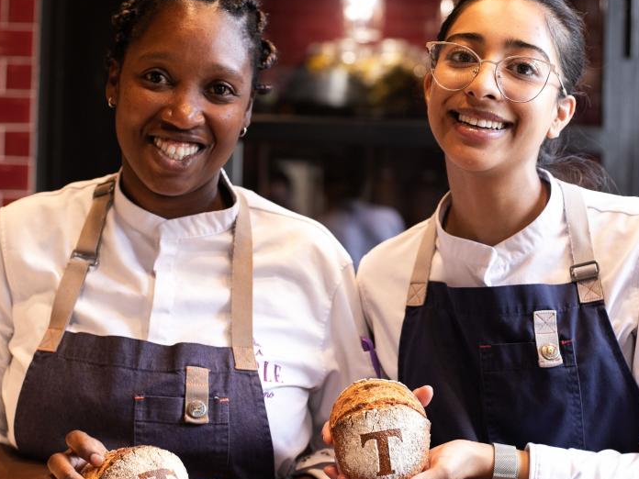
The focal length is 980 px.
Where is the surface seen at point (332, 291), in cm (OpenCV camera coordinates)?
(2, 9, 171)

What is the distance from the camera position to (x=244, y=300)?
1.66m

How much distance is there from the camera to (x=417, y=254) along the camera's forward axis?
1.73 metres

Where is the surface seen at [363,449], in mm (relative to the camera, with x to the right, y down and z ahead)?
(64, 306, 1422)

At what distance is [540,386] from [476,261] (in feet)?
0.77

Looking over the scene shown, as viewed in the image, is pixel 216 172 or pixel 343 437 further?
pixel 216 172

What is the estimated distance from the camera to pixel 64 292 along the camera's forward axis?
1632 mm

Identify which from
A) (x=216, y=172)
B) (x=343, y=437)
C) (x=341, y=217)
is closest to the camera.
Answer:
(x=343, y=437)

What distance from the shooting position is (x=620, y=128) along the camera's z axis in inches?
122

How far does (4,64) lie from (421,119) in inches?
51.6

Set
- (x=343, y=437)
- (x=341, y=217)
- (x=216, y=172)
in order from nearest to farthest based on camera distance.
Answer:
(x=343, y=437)
(x=216, y=172)
(x=341, y=217)

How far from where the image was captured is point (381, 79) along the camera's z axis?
3.24 m

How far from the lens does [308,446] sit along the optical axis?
173 centimetres

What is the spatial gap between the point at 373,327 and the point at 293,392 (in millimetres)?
199

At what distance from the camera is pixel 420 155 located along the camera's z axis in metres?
3.18

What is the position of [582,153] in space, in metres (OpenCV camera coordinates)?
(0.55, -0.18, 2.05)

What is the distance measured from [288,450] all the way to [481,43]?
75cm

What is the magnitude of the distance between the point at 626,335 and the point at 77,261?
906 millimetres

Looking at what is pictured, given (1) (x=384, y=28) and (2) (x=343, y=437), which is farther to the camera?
(1) (x=384, y=28)

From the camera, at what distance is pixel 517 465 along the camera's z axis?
4.77ft

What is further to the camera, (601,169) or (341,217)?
(341,217)

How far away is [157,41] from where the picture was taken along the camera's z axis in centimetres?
164

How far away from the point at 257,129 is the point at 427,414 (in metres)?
1.71
